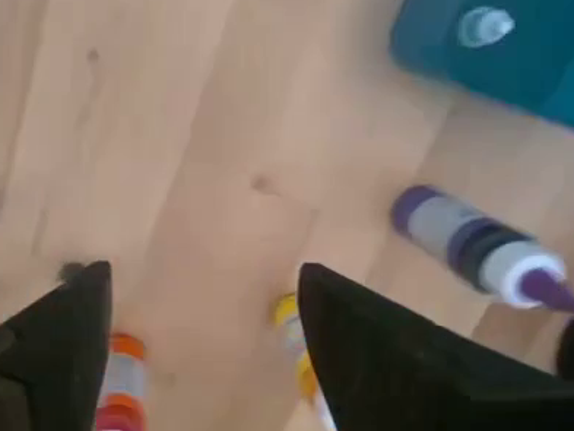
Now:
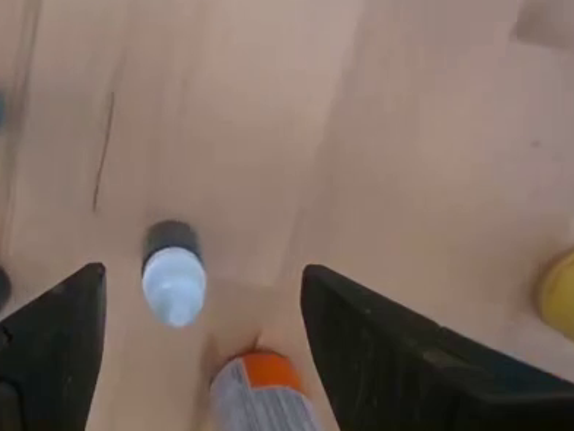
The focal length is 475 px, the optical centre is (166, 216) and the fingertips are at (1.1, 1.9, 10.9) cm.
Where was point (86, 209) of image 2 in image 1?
[29, 253]
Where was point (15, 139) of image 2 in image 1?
out of view
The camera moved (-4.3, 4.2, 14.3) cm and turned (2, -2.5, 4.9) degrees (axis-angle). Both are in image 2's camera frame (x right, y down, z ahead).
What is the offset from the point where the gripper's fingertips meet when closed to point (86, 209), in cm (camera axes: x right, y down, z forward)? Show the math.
Match in image 1: (29, 253)
Lens distortion: small
With the camera's turn undone = (29, 253) rotated by (-2, 2.5, -4.9) degrees = (55, 280)
Disparity in y = 280 - 209 = 71 px
Pixels from centre = 280 - 216 = 64 px
Depth = (focal length · move down - pixels from centre · move ahead) / disparity = (475 · 4.2 - 64 · 14.3) / 71 = (1995 - 915.2) / 71 = 1079.8 / 71 = 15.2 cm
Right of the camera = (x - centre x) · depth / focal length = (86 - 166) · 15.2 / 475 = -2.6 cm
Down from the camera = (y - centre y) · depth / focal length = (209 - 216) · 15.2 / 475 = -0.2 cm
From the fingertips = (right, down, depth) - fingertips = (-2.6, -0.2, 15.2) - (1.1, 1.9, 10.9) = (-3.7, -2.1, 4.3) cm
Between the fingers? no
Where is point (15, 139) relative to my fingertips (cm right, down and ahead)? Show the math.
Match in image 1: out of view, so can't triangulate
Estimated depth ≈ 14.8 cm
Right of the camera = (x - centre x) · depth / focal length = (15 - 166) · 14.8 / 475 = -4.7 cm
Down from the camera = (y - centre y) · depth / focal length = (139 - 216) · 14.8 / 475 = -2.4 cm
From the fingertips = (right, down, depth) - fingertips = (-4.7, -2.4, 14.8) - (1.1, 1.9, 10.9) = (-5.8, -4.3, 3.9) cm
Between the fingers? no
